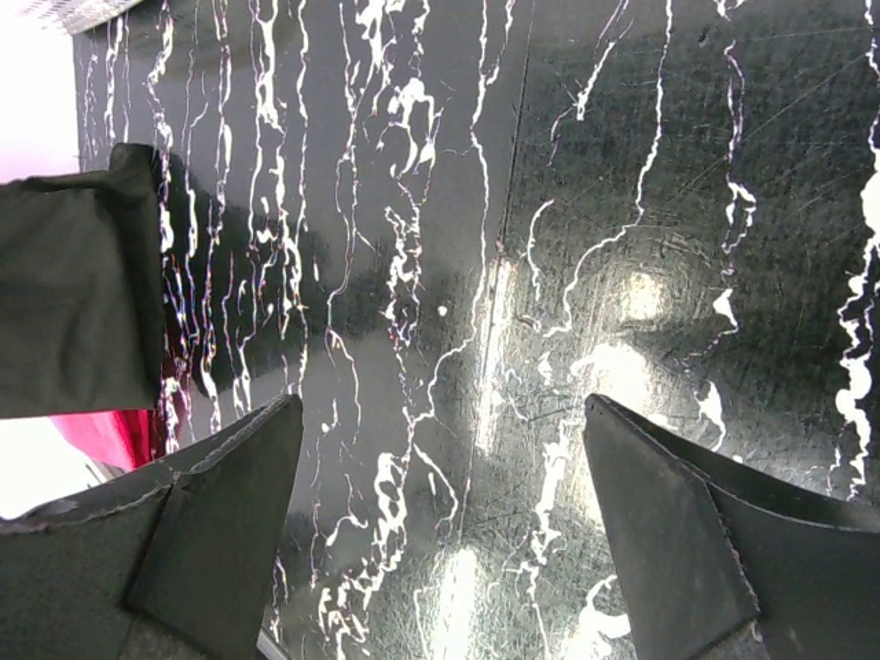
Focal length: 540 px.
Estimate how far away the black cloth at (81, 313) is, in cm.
45.4
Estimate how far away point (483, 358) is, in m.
0.243
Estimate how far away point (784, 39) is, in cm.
15.5
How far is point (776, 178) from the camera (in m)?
0.160
